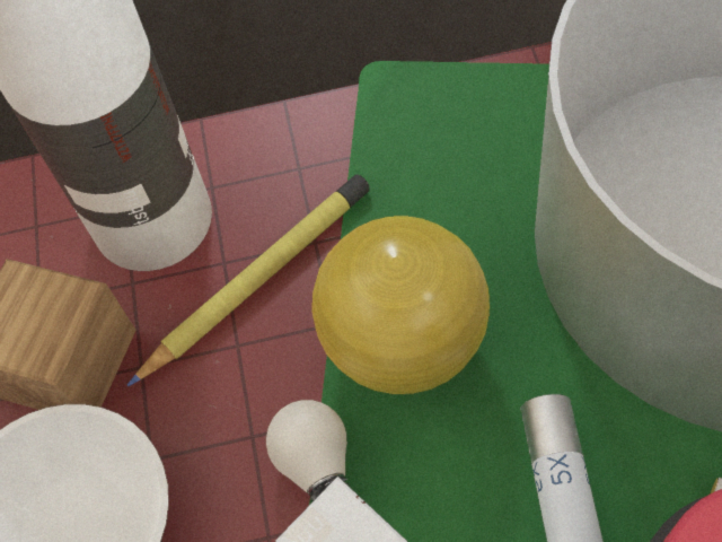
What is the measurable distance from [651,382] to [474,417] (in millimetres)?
76

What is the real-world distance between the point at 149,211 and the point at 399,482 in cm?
16.1

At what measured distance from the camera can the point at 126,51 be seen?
36.7 cm

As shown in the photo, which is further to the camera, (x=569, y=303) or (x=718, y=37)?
(x=718, y=37)

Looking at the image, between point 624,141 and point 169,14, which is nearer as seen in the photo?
point 624,141

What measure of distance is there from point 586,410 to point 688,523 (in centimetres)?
15.1

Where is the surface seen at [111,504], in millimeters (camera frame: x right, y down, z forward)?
(-106, 99, 417)

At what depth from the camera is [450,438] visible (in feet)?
1.38

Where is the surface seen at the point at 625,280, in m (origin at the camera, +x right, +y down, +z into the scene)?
(0.097, 0.004, 0.359)

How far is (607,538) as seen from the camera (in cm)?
39.6

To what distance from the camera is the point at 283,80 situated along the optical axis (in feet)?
3.41

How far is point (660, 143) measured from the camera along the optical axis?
482mm

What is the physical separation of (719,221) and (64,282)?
29.7 cm

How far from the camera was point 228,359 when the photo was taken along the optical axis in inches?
17.69

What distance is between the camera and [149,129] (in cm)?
40.1

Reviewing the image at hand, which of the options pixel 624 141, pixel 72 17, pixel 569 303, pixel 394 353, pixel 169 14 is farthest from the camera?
pixel 169 14

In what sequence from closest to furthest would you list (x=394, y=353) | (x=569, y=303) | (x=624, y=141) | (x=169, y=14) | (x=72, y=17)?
1. (x=72, y=17)
2. (x=394, y=353)
3. (x=569, y=303)
4. (x=624, y=141)
5. (x=169, y=14)

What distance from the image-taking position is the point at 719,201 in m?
0.46

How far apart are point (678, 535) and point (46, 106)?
0.26m

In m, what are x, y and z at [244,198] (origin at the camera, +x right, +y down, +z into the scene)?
(-0.058, -0.036, 0.492)

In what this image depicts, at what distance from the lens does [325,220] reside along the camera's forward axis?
47.0 centimetres

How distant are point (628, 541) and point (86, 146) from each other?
268 millimetres
